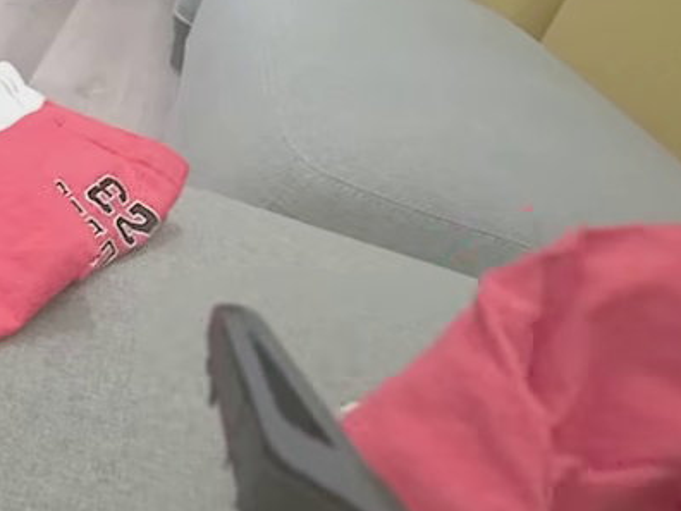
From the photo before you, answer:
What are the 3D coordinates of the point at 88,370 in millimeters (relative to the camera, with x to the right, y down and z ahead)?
(-86, 41, 290)

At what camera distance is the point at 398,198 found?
72.8 centimetres

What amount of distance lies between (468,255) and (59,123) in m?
0.410

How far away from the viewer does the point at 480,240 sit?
744mm

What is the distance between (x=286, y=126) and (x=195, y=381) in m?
0.485

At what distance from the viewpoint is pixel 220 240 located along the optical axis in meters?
0.432

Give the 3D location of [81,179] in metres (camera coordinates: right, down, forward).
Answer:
(-0.113, -0.035, 0.370)

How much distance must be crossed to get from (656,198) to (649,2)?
0.691 meters

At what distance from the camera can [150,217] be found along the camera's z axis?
38.8 cm

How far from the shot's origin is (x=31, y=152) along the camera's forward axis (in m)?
0.370

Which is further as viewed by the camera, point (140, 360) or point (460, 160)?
point (460, 160)

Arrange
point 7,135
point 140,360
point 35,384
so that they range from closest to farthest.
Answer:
point 35,384, point 140,360, point 7,135

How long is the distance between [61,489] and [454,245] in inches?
20.80

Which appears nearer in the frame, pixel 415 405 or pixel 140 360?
pixel 415 405

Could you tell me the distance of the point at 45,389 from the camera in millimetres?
272

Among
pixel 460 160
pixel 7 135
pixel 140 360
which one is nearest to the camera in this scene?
pixel 140 360

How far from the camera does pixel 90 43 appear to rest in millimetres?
1841

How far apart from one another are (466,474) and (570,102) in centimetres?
101.8

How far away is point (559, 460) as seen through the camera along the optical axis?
0.241 metres

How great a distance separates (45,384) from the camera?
273 mm

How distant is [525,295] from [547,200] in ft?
1.862

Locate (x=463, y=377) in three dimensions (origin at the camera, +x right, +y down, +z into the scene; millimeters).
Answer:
(29, 31, 233)

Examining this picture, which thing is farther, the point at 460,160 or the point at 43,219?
the point at 460,160
